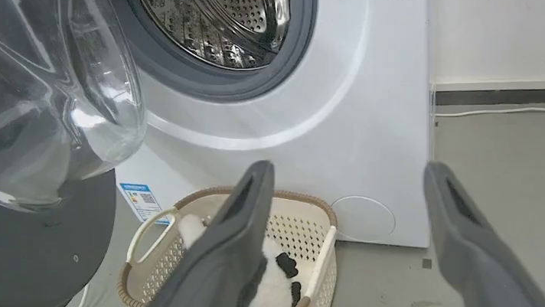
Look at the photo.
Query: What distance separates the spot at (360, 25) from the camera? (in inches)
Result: 17.6 inches.
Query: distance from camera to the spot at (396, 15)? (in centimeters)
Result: 40.7 centimeters.
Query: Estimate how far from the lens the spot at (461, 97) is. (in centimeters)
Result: 97.1 centimeters.
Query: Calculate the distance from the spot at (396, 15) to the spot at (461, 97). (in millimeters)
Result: 681 millimeters.
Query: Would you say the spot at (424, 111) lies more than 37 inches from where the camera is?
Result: No.
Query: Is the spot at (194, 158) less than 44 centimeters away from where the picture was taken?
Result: No.
